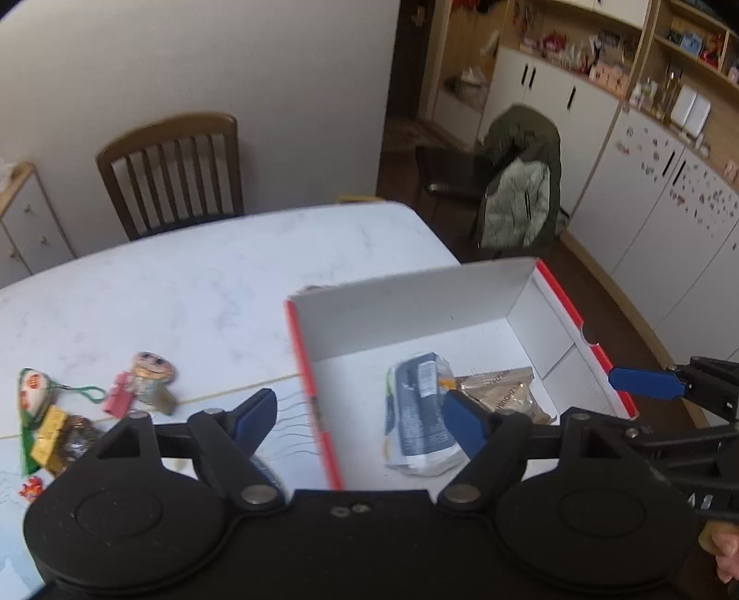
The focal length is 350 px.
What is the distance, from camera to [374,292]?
31.5 centimetres

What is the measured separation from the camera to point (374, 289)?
312 millimetres

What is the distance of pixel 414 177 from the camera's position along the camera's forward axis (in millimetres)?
2123

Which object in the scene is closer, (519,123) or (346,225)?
(346,225)

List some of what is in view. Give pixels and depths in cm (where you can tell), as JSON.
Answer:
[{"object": "blue-and-white snack bag", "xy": [418, 406], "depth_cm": 29.4}, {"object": "gold foil packet", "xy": [506, 393], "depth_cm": 31.9}, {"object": "green pouch", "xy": [35, 406]}, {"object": "round keychain", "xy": [148, 374], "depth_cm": 30.9}, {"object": "white cardboard box", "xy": [416, 300], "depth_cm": 34.6}]

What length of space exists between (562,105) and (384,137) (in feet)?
4.657

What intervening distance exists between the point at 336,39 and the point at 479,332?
1.013 m

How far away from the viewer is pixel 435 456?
0.884ft

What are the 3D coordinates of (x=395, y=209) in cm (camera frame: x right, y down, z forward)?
(5.4, -17.7, 56.0)

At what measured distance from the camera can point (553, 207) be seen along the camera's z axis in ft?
3.533

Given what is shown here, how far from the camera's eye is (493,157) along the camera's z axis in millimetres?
1346

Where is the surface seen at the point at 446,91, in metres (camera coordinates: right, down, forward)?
(0.692, -1.843, 2.346)

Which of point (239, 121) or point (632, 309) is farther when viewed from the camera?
point (632, 309)

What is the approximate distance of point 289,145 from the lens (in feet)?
3.562

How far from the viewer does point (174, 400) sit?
1.042 feet

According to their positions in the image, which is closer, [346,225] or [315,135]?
[346,225]

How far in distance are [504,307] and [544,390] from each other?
11.6cm

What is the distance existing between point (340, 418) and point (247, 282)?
22.0cm
